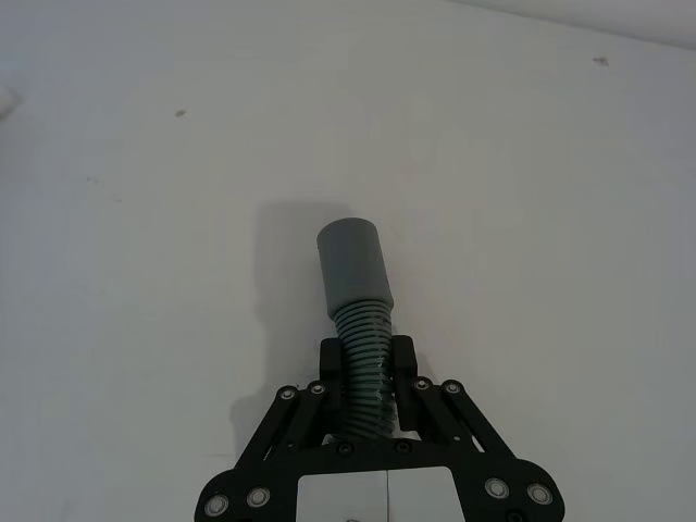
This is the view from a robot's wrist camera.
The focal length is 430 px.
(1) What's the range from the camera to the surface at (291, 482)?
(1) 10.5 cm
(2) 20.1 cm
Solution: 1
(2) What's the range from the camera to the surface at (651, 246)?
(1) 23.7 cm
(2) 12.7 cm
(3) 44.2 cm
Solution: 1
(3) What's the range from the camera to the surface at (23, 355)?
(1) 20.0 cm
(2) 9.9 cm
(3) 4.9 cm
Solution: 1
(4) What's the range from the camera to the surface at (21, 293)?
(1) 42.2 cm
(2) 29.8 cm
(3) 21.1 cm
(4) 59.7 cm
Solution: 3
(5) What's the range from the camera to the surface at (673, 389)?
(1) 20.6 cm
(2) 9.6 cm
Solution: 1
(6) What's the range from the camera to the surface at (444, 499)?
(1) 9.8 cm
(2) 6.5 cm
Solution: 1
